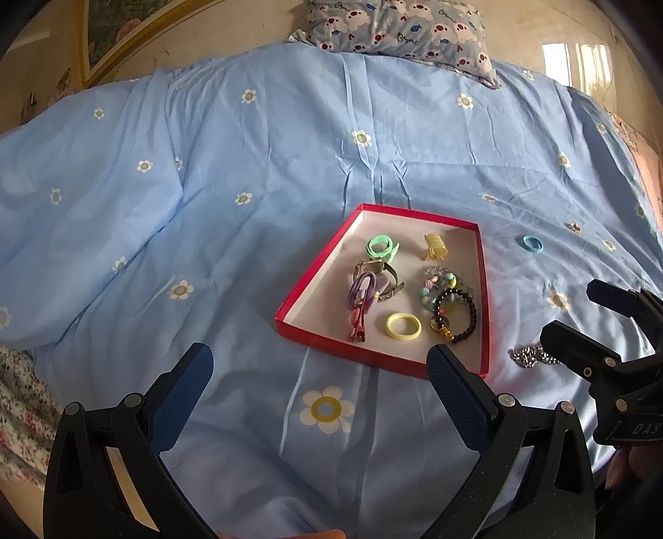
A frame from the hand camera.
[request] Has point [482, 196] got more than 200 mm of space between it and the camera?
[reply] yes
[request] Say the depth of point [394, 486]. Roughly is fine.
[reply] Roughly 14 cm from the viewpoint.
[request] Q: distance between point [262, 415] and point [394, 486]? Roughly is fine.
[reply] Estimated: 13 cm.
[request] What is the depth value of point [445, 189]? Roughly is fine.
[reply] Somewhere near 50 cm.
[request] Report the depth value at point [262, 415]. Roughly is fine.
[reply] Around 21 cm.
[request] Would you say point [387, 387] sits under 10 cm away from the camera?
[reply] no
